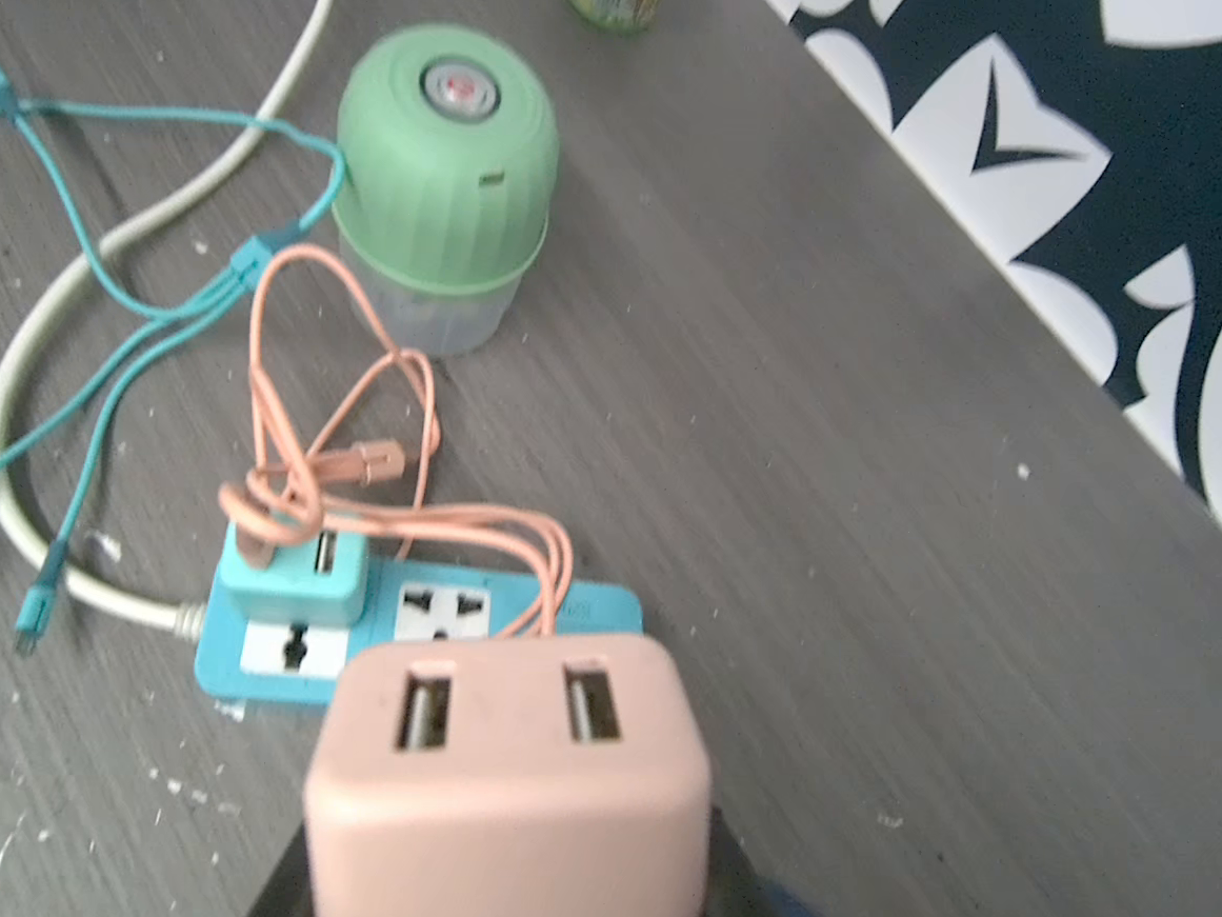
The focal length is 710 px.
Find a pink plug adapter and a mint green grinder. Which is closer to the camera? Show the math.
Pink plug adapter: pixel (507, 774), depth ≈ 6.5 cm
Mint green grinder: pixel (444, 120), depth ≈ 24.3 cm
Comparison: 6.5 < 24.3
Answer: pink plug adapter
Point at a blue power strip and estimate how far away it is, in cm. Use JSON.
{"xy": [423, 602], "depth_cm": 25.3}
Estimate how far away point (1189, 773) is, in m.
0.342
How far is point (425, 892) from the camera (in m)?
0.065
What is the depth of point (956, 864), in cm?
29.5
